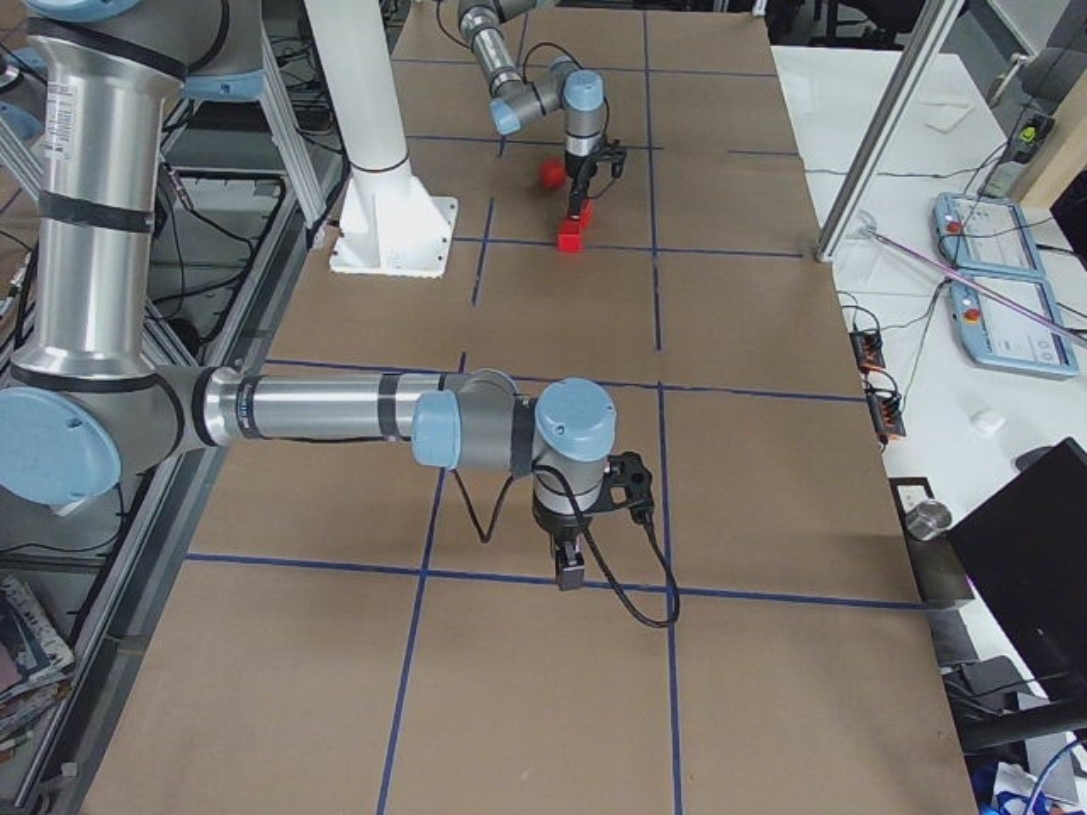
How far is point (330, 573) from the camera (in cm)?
102.5
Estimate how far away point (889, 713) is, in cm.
90.5
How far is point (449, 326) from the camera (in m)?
1.326
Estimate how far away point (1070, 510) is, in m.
0.774
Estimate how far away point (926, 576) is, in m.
1.048
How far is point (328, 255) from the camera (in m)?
1.446
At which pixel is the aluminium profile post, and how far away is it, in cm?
(931, 26), 101.9 cm
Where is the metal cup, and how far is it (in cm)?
(924, 522), 108.5 cm
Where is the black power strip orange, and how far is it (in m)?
(867, 345), 1.387 m
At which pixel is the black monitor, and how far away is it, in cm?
(1021, 550), 86.1 cm
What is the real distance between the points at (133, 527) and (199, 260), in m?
1.121
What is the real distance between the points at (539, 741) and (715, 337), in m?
0.831
